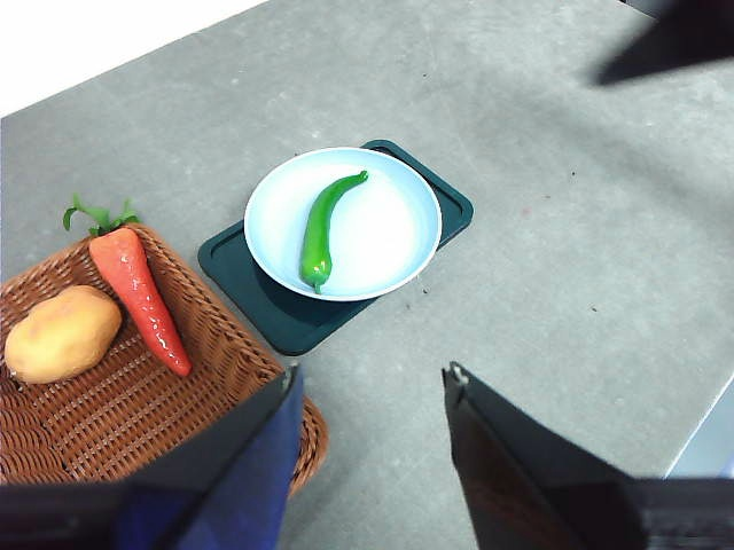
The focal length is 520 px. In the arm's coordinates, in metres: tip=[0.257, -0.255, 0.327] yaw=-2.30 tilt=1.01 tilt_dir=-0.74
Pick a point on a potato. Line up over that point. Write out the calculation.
Potato: pixel (64, 335)
Spot straight below the gripper: below the picture
Error right in the picture ≈ -0.240 m
Error up in the picture ≈ 0.153 m
Picture right, in the arm's axes = (cos(yaw), sin(yaw)) = (cos(-2.30), sin(-2.30)) = (-0.666, -0.746)
Picture up, in the arm's axes = (-sin(yaw), cos(yaw)) = (0.746, -0.666)
Move = error right * picture right + error up * picture up = -0.240 * (-0.666, -0.746) + 0.153 * (0.746, -0.666) = (0.274, 0.077) m
Target = tip + move = (0.257, -0.255) + (0.274, 0.077) = (0.531, -0.178) m
Length of the move = sqrt(0.274^2 + 0.077^2) = 0.285 m
Lined up to begin with (within 0.02 m)? 0.285 >= 0.02, so no
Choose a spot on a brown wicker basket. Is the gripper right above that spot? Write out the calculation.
Brown wicker basket: pixel (98, 424)
Spot straight below the gripper: below the picture
Error right in the picture ≈ -0.222 m
Error up in the picture ≈ 0.105 m
Picture right, in the arm's axes = (cos(yaw), sin(yaw)) = (cos(-2.30), sin(-2.30)) = (-0.666, -0.746)
Picture up, in the arm's axes = (-sin(yaw), cos(yaw)) = (0.746, -0.666)
Move = error right * picture right + error up * picture up = -0.222 * (-0.666, -0.746) + 0.105 * (0.746, -0.666) = (0.226, 0.096) m
Target = tip + move = (0.257, -0.255) + (0.226, 0.096) = (0.483, -0.159) m
Length of the move = sqrt(0.226^2 + 0.096^2) = 0.246 m
Lined up (within 0.02 m)? 0.246 >= 0.02, so no
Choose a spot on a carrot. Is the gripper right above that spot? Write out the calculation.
Carrot: pixel (118, 252)
Spot straight below the gripper: below the picture
Error right in the picture ≈ -0.215 m
Error up in the picture ≈ 0.227 m
Picture right, in the arm's axes = (cos(yaw), sin(yaw)) = (cos(-2.30), sin(-2.30)) = (-0.666, -0.746)
Picture up, in the arm's axes = (-sin(yaw), cos(yaw)) = (0.746, -0.666)
Move = error right * picture right + error up * picture up = -0.215 * (-0.666, -0.746) + 0.227 * (0.746, -0.666) = (0.313, 0.009) m
Target = tip + move = (0.257, -0.255) + (0.313, 0.009) = (0.570, -0.246) m
Length of the move = sqrt(0.313^2 + 0.009^2) = 0.313 m
Lined up (within 0.02 m)? 0.313 >= 0.02, so no
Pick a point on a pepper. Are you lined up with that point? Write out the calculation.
Pepper: pixel (314, 252)
Spot straight below the gripper: below the picture
Error right in the picture ≈ -0.056 m
Error up in the picture ≈ 0.267 m
Picture right, in the arm's axes = (cos(yaw), sin(yaw)) = (cos(-2.30), sin(-2.30)) = (-0.666, -0.746)
Picture up, in the arm's axes = (-sin(yaw), cos(yaw)) = (0.746, -0.666)
Move = error right * picture right + error up * picture up = -0.056 * (-0.666, -0.746) + 0.267 * (0.746, -0.666) = (0.236, -0.136) m
Target = tip + move = (0.257, -0.255) + (0.236, -0.136) = (0.493, -0.391) m
Length of the move = sqrt(0.236^2 + (-0.136)^2) = 0.272 m
Lined up (within 0.02 m)? 0.272 >= 0.02, so no
